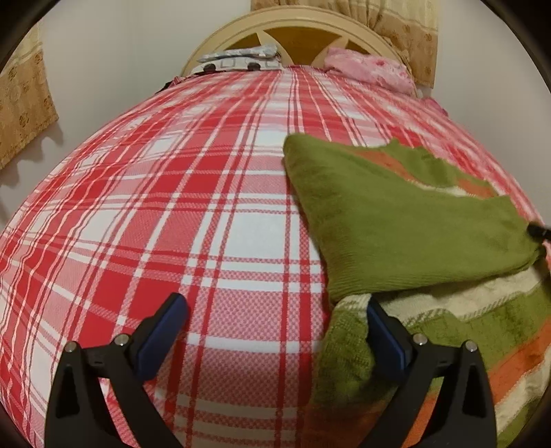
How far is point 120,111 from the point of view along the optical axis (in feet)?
3.799

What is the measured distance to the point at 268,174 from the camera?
0.205 metres

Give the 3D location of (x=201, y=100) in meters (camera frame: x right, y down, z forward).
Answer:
(-0.175, -0.349, 0.439)

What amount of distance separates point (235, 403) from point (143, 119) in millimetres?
558

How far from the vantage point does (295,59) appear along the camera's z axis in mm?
1109

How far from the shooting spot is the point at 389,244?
0.111 m

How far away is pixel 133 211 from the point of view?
17.5cm

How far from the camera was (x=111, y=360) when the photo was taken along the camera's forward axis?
51 millimetres

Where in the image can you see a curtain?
(24, 103)

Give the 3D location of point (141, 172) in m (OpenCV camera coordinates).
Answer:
(-0.162, -0.081, 0.221)

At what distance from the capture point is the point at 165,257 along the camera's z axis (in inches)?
5.55

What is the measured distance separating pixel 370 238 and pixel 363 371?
0.245ft

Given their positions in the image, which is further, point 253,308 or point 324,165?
point 324,165

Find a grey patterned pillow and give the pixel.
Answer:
[252,53]

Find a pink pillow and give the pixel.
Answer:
[368, 67]

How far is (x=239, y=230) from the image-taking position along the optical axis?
157mm

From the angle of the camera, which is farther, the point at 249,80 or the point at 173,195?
the point at 249,80

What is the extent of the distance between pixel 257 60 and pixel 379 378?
142.8 cm

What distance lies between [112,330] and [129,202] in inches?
5.42

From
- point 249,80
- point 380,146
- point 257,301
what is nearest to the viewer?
point 257,301

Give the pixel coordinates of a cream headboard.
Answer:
(293, 31)

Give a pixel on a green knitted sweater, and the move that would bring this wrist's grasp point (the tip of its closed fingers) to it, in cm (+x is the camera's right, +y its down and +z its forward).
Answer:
[395,224], offset (8.4, -4.3, -0.9)
